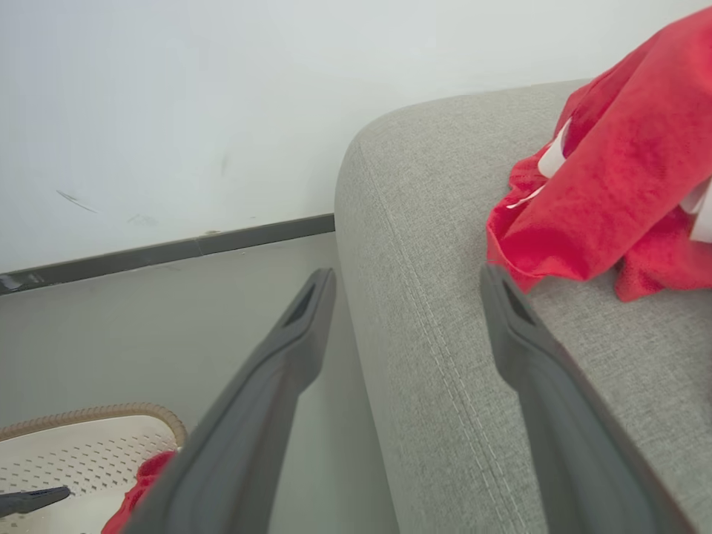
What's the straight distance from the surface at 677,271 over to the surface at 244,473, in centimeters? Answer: Roughly 19.5 cm.
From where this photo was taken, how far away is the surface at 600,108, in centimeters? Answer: Roughly 17.8 cm.
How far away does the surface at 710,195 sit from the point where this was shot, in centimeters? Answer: Roughly 13.2 cm.
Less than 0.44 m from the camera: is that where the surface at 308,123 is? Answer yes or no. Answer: No.
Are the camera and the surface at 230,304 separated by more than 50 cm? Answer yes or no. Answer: Yes.
